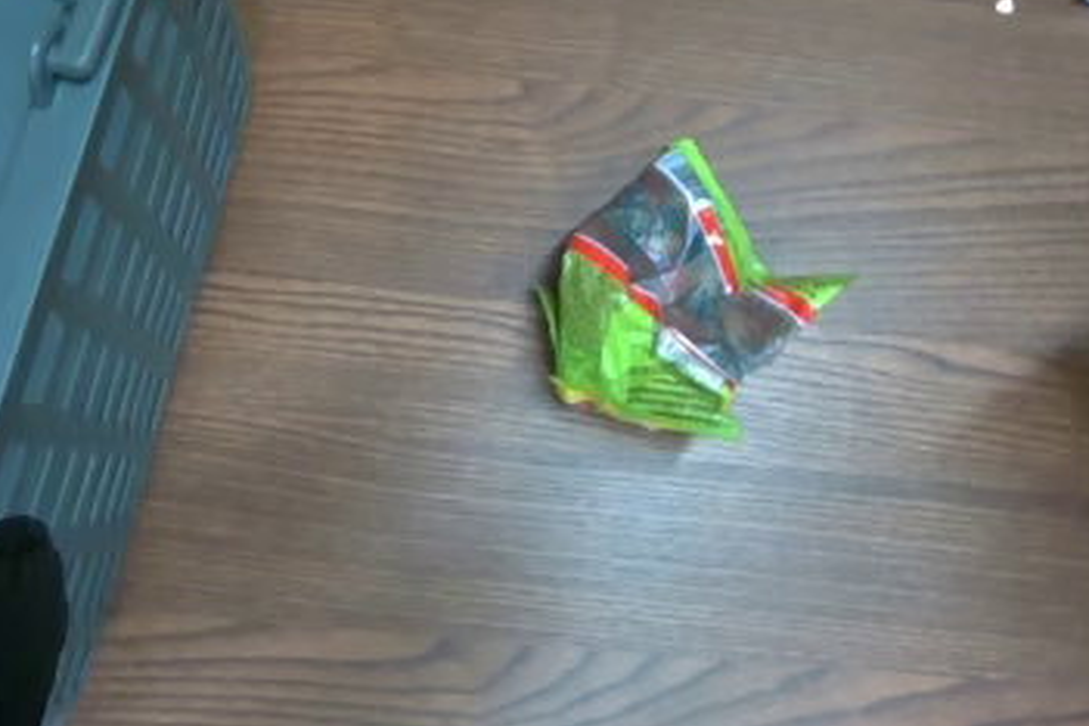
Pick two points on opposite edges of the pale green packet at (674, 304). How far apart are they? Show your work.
Actual size ≈ 10.8 cm
Edges: (576, 234), (757, 364)
Size in the image = √((757 - 576)² + (364 - 234)²) = 223 px
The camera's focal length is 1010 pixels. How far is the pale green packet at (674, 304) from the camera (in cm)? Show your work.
Distance from the camera = focal length × actual size / size in the image = 1010 × 10.8 / 223 = 48.9 cm
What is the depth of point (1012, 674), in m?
0.489
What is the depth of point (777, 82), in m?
0.568
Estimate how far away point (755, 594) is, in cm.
48.9
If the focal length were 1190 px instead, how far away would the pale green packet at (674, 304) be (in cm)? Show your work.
Distance from the camera = focal length × actual size / size in the image = 1190 × 10.8 / 223 = 57.6 cm
